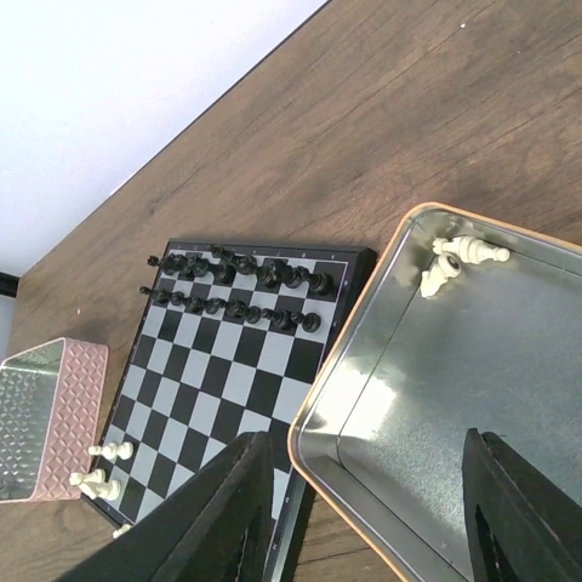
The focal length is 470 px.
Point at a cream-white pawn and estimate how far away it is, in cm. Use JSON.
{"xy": [471, 249], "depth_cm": 30.1}
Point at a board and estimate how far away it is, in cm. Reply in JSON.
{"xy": [209, 378], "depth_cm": 41.5}
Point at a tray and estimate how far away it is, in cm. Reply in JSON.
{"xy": [521, 352], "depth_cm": 28.2}
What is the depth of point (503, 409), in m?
0.278
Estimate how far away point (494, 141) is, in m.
0.339
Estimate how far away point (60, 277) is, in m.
0.716
